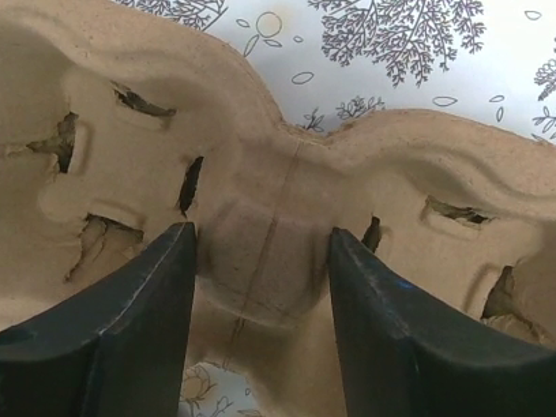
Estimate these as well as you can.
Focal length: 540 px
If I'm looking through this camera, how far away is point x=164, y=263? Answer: 110 mm
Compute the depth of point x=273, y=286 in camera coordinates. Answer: 143 mm
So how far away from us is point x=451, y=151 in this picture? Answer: 128 mm
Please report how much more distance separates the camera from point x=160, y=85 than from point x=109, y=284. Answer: 43 mm
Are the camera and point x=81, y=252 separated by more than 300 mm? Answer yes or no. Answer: no
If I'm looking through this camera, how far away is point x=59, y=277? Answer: 168 mm
